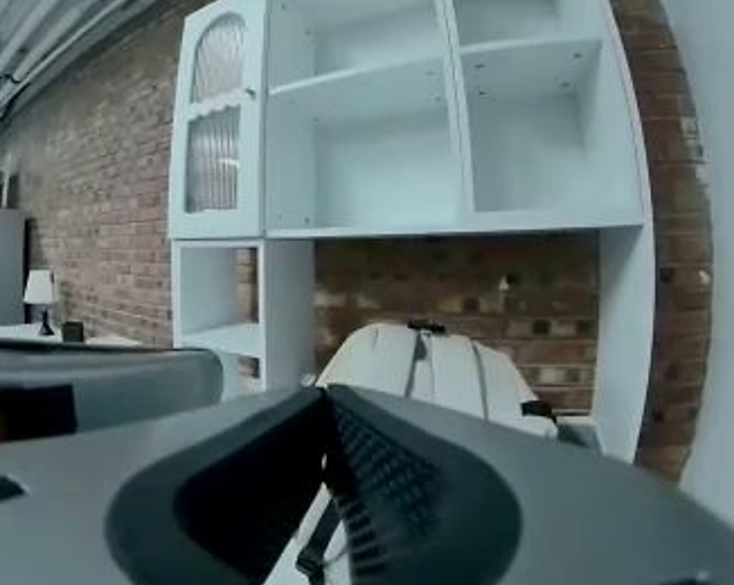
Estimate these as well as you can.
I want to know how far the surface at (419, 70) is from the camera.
56.0 centimetres

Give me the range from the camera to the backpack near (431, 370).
54.9 centimetres

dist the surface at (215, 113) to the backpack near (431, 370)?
71.7 centimetres

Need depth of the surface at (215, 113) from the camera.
67.6 centimetres

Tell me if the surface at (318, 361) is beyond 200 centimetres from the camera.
Nope

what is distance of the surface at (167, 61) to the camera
113.9 centimetres

